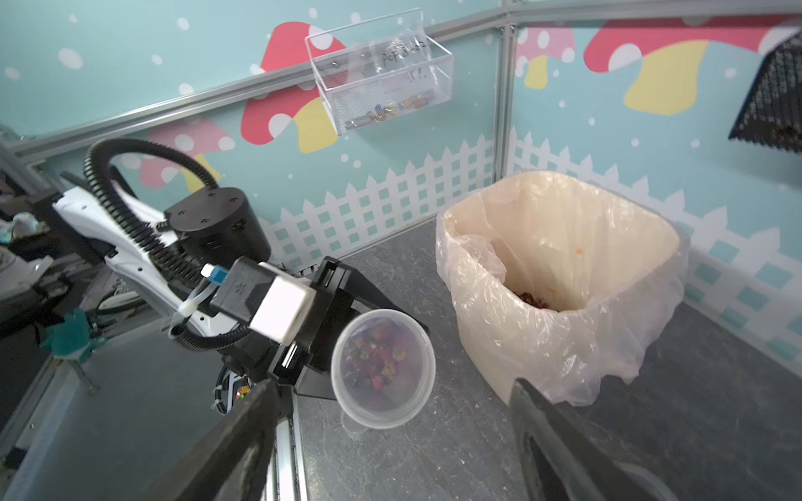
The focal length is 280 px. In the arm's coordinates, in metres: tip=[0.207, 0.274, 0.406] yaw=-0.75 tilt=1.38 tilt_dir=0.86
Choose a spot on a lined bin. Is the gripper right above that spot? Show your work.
Lined bin: at (629, 207)
Going straight down, the gripper lands: below the picture
Error right in the picture ~ 0.260 m
Error up in the picture ~ 0.246 m
Picture right, in the arm's axes = (cos(yaw), sin(yaw)) = (cos(-0.75), sin(-0.75)) = (0.732, -0.682)
Picture up, in the arm's axes = (-sin(yaw), cos(yaw)) = (0.682, 0.732)
Move = error right * picture right + error up * picture up = 0.260 * (0.732, -0.682) + 0.246 * (0.682, 0.732) = (0.358, 0.003) m
Target = tip + move = (0.207, 0.274) + (0.358, 0.003) = (0.565, 0.277) m
Length of the move = sqrt(0.358**2 + 0.003**2) = 0.358 m
Lined up (within 0.02 m)? 0.358 >= 0.02, so no
